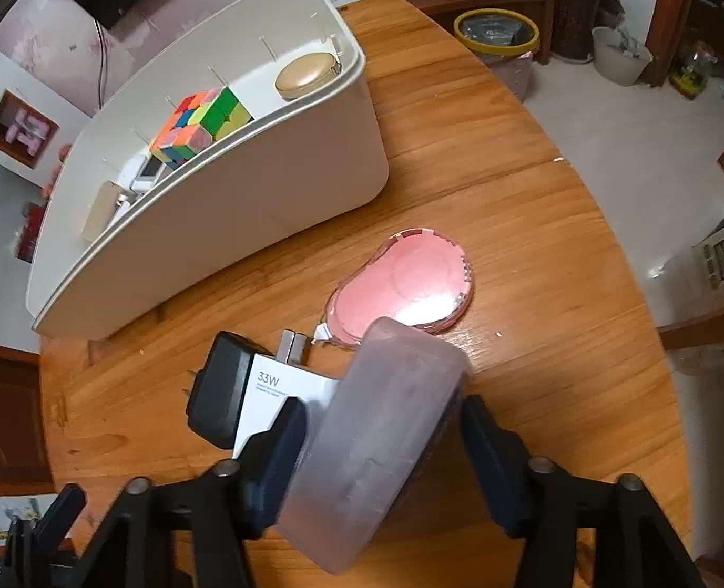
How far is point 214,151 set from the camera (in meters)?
0.103

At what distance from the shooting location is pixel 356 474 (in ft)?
0.275

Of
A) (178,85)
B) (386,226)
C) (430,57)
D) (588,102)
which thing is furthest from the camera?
(588,102)

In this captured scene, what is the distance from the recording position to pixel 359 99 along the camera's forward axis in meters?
0.104

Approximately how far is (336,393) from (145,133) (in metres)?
0.371

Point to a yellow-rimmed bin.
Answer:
(495,32)

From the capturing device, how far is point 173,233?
0.137m

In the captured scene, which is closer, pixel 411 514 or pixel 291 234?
pixel 411 514

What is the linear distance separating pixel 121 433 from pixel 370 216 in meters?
0.257

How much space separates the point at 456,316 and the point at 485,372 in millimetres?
28

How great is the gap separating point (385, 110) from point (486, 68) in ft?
0.281

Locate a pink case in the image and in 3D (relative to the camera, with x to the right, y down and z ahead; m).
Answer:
[407, 284], at (0.019, -0.004, 0.138)

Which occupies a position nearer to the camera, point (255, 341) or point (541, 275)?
point (541, 275)

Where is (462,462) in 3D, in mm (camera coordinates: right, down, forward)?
(44, 74, 125)

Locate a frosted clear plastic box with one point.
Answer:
(374, 446)

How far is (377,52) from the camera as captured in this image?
0.719 ft

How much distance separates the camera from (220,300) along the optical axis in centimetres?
18.9

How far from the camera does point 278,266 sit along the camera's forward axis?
0.182m

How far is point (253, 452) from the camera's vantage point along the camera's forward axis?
8.1 centimetres

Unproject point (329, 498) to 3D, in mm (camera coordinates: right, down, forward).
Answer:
(-11, 62, 85)
